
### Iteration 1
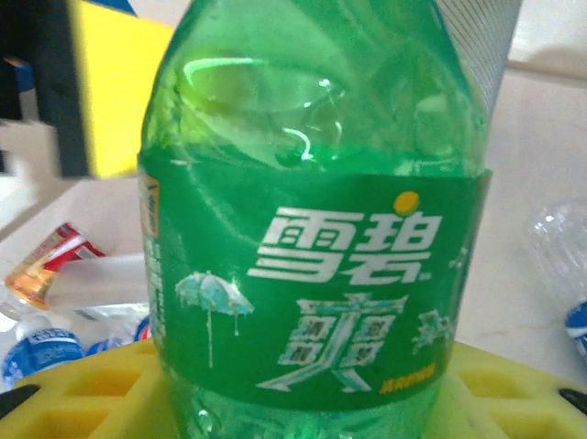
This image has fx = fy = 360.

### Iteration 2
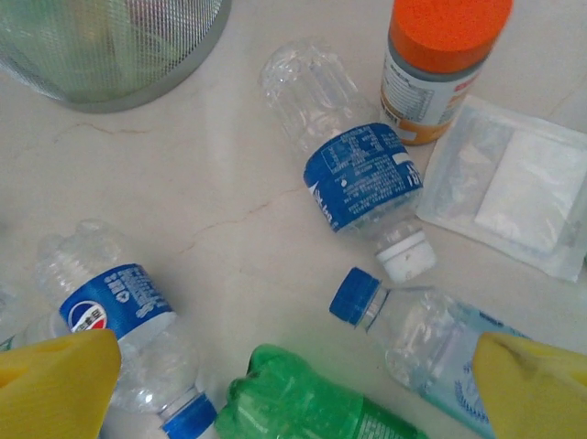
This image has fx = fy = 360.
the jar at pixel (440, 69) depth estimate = 17 cm.

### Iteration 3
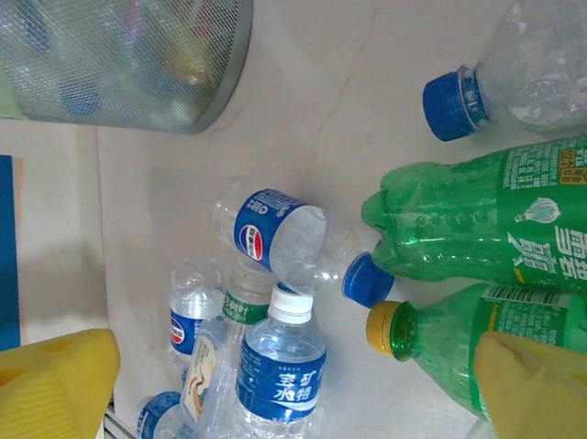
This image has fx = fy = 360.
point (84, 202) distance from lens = 72 cm.
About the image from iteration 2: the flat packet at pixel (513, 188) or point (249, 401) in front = Point (249, 401).
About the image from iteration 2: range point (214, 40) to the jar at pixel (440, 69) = 20 cm.

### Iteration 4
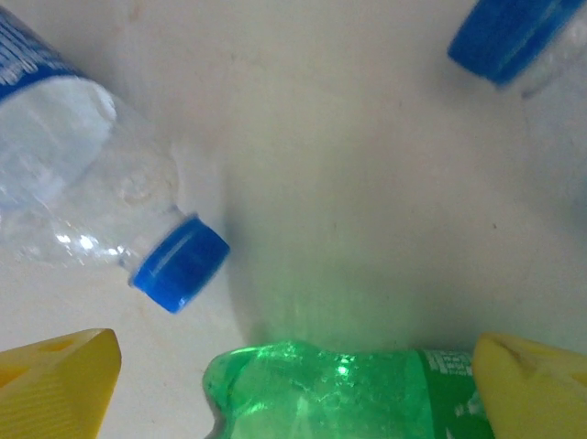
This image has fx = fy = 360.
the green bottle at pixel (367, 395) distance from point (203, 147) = 11 cm.
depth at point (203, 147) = 14 cm.
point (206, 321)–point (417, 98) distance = 12 cm.
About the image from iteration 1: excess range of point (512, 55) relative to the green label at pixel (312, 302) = 42 cm.
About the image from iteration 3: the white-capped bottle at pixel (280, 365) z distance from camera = 24 cm.
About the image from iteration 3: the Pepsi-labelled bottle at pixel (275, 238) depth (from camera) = 24 cm.
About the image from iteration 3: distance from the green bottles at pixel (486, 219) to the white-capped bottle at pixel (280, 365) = 16 cm.
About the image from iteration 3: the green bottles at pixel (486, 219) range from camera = 14 cm.
